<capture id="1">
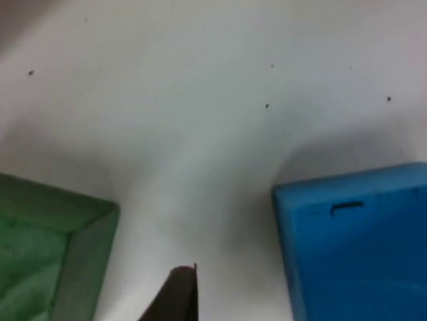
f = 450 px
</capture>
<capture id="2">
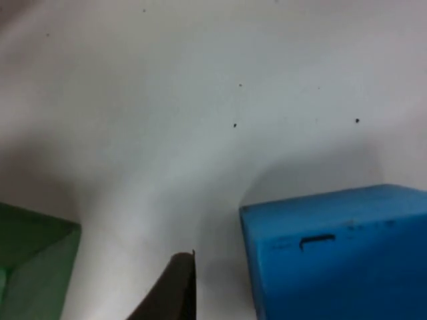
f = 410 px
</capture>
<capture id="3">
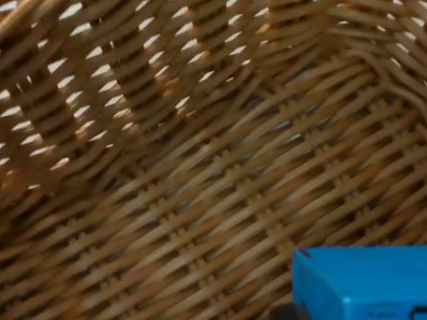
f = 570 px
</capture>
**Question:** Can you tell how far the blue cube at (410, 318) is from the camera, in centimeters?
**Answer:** Around 8.6 centimetres

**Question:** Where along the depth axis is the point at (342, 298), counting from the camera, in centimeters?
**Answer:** Around 8.8 centimetres

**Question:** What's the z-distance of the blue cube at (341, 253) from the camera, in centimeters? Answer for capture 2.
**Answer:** Around 9.3 centimetres

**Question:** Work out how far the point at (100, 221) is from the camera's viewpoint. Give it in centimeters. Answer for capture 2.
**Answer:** Around 13.9 centimetres

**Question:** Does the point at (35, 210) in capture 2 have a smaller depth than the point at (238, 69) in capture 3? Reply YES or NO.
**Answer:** YES

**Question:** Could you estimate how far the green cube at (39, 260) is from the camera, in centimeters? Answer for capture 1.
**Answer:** Around 11.2 centimetres

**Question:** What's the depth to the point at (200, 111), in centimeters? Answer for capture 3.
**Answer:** Around 17.9 centimetres

